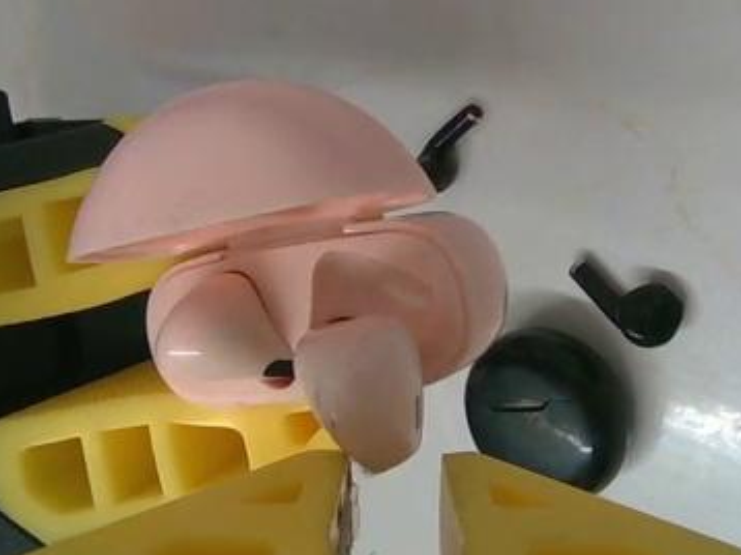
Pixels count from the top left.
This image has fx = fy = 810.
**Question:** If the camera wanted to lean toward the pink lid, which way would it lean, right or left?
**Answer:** left

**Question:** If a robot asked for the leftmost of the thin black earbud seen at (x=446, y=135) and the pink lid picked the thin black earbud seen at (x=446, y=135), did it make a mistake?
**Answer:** yes

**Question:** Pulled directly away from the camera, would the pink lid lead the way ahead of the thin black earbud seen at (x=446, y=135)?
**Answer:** no

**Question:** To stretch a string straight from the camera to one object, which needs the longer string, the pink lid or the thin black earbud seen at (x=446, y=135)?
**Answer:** the thin black earbud

